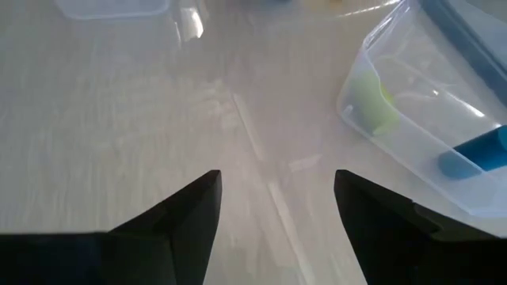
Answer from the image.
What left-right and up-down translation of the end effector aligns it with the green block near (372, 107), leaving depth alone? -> Right by 3.8 inches, then up by 0.2 inches.
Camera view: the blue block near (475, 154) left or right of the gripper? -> Right.
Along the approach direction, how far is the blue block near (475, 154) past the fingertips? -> 4.2 inches.
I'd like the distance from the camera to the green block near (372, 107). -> 9.2 inches.
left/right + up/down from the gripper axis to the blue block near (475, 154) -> Right by 7.1 inches, then down by 1.2 inches.
